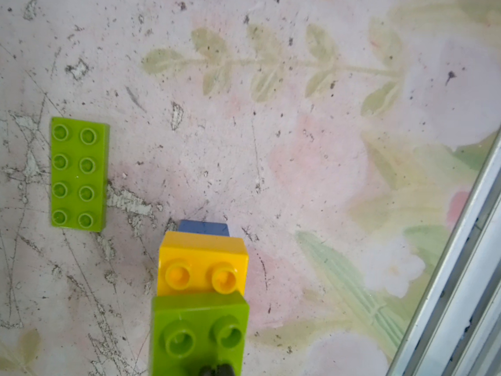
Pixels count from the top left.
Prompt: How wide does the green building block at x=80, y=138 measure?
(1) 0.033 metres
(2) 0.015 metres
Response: 1

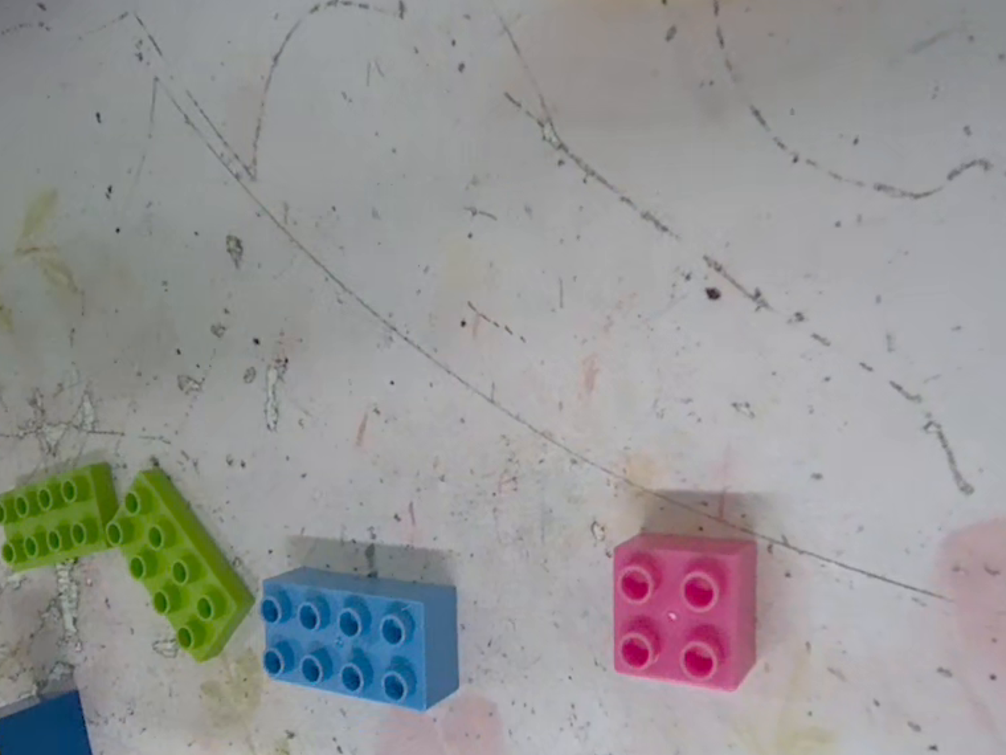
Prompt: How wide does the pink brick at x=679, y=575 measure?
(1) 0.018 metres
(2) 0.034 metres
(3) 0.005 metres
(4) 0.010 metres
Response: 2

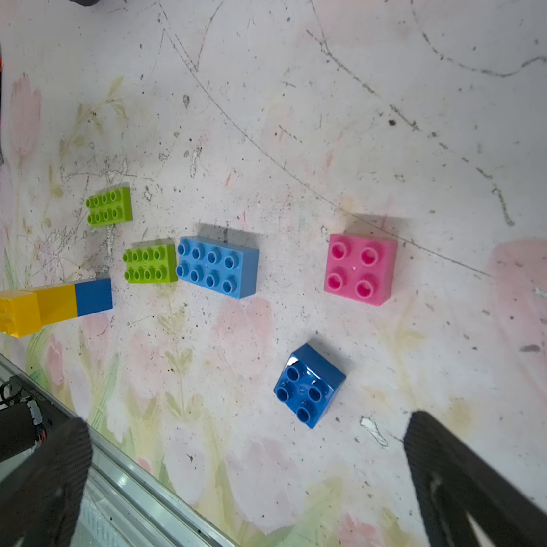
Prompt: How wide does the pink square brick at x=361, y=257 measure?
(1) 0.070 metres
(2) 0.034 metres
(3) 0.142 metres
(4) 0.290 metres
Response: 2

